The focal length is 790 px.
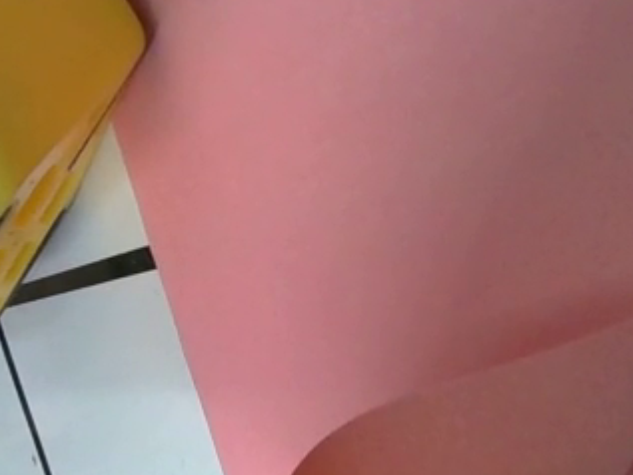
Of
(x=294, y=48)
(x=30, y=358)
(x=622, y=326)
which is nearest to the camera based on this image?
(x=622, y=326)

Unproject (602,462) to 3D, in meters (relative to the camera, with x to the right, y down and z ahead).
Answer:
(0.028, 0.022, 0.077)

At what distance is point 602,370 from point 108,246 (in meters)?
0.087

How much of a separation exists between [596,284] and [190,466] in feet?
0.269

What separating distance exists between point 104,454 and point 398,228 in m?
0.093

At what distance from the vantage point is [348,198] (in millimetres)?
96

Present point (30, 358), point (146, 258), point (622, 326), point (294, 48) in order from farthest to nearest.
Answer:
point (30, 358)
point (146, 258)
point (294, 48)
point (622, 326)

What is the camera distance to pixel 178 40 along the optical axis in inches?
4.32

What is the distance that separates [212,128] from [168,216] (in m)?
0.018

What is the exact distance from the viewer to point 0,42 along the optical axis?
0.091m

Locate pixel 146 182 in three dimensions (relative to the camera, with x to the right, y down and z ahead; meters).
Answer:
(-0.026, -0.008, 0.122)

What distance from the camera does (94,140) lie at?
0.390 ft

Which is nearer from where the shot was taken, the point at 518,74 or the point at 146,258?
the point at 518,74

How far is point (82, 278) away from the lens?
5.65 inches

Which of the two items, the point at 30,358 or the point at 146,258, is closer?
the point at 146,258

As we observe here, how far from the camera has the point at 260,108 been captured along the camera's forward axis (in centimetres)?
10.2

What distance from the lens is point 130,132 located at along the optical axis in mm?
122

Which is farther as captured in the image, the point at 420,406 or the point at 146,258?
the point at 146,258

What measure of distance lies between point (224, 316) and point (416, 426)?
42 mm

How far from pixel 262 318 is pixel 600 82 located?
0.183ft

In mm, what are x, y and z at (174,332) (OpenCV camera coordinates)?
(-23, 16, 127)

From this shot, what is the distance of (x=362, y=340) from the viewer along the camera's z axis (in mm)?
99

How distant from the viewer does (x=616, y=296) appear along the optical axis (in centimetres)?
7.6
